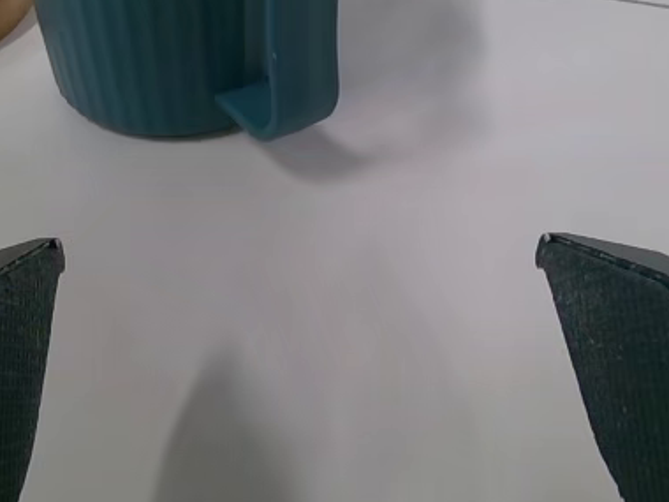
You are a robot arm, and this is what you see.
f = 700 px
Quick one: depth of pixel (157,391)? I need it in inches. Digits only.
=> 5.2
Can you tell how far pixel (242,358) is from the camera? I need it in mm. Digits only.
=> 140
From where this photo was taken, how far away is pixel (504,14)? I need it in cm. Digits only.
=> 24.2
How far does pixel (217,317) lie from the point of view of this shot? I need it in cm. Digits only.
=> 14.7
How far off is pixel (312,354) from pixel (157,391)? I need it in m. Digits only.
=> 0.032
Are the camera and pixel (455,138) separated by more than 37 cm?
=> no
